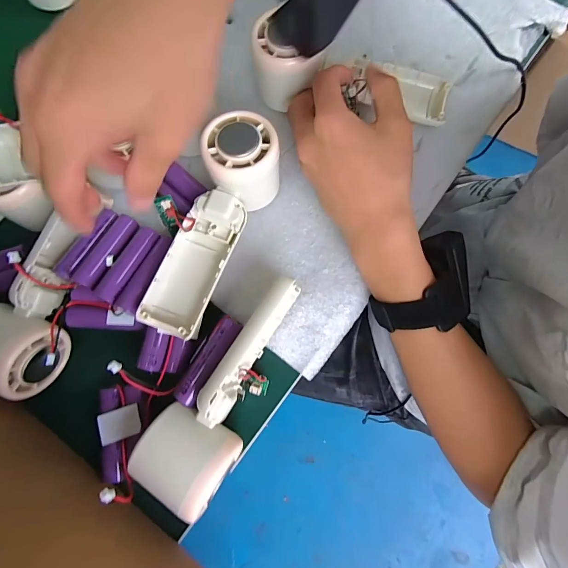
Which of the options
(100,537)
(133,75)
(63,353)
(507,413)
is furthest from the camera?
(63,353)

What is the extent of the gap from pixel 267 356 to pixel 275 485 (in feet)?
2.70

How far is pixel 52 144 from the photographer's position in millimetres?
146

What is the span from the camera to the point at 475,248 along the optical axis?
343 millimetres

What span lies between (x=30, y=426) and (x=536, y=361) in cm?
35.9

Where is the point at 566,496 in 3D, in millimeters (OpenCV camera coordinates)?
(163, 123, 199)

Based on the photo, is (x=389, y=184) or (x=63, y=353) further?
(x=63, y=353)

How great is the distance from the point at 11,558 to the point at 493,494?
280 mm

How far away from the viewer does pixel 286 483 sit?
36.46 inches

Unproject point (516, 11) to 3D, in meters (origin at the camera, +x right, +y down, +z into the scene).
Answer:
(0.214, -0.251, 0.316)

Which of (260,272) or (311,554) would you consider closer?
(260,272)

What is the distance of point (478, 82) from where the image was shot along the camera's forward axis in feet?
0.98

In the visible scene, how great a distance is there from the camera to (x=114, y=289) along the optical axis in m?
0.26

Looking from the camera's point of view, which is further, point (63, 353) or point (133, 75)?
point (63, 353)

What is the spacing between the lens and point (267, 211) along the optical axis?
0.939ft

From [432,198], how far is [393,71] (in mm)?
114

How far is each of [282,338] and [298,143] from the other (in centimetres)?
14.5

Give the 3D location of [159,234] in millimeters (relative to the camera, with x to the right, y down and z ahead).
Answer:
(-100, -40, 278)

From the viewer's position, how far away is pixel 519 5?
12.51 inches

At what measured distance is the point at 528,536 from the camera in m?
0.21

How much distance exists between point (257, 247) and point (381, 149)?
0.12 meters

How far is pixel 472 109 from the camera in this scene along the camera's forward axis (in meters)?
0.30

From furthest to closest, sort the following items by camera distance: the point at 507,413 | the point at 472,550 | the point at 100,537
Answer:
the point at 472,550, the point at 507,413, the point at 100,537
